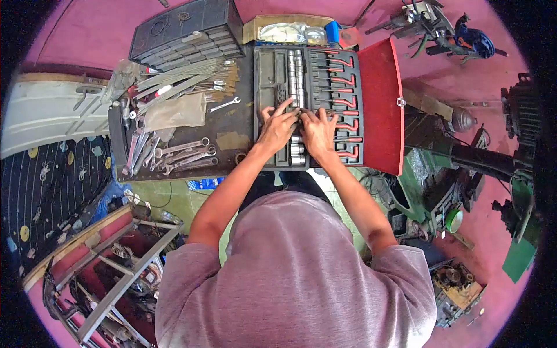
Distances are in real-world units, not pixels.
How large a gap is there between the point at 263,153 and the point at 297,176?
460 millimetres

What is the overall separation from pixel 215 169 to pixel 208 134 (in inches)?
4.54

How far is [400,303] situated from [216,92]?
0.631m

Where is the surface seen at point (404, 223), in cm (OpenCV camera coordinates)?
(119.4, 44.2, 127.5)

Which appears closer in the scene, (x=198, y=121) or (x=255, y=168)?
(x=255, y=168)

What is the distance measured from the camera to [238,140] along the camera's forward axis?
1.735ft

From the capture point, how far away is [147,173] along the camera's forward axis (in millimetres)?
560

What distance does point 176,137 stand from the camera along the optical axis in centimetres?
53.6

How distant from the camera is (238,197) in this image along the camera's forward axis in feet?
1.317

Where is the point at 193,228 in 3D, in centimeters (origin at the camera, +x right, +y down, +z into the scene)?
(-17.2, 11.5, 34.5)

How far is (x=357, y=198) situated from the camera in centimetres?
36.6

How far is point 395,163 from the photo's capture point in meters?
0.380

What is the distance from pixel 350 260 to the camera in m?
0.215

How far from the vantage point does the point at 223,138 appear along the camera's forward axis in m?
0.529

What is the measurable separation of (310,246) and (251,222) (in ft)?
0.538

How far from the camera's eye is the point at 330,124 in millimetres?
423

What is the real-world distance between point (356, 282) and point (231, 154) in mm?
480

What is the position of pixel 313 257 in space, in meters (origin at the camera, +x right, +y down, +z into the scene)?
(0.054, 0.112, 0.221)

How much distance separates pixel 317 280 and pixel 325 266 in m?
0.025
